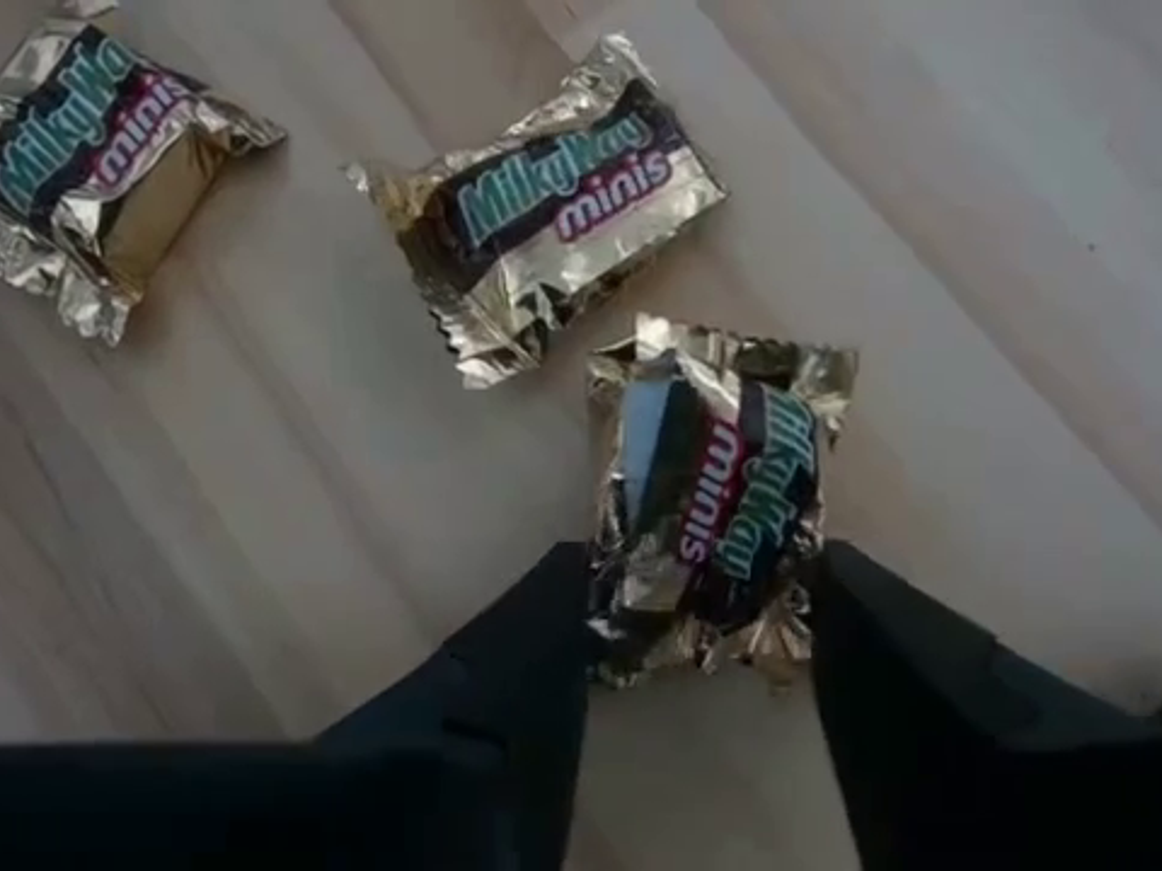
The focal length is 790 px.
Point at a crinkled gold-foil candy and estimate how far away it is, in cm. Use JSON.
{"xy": [100, 143], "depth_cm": 10.4}
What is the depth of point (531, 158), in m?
0.109
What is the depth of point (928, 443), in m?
0.116
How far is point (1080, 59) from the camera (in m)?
0.127
